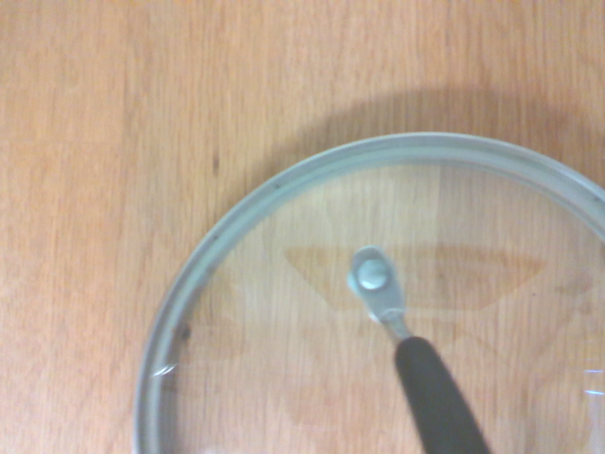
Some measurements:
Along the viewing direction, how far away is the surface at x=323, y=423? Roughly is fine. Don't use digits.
eighteen centimetres

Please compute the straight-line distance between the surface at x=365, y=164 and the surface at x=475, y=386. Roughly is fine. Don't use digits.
eight centimetres

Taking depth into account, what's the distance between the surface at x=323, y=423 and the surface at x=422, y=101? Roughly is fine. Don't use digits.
ten centimetres

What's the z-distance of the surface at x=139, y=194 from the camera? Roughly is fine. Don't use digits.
eighteen centimetres

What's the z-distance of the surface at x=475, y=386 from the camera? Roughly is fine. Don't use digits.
eighteen centimetres

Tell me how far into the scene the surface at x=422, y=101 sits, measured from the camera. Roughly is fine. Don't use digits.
eighteen centimetres

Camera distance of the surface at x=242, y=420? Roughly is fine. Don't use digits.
eighteen centimetres

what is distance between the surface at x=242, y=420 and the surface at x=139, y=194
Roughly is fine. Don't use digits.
eight centimetres

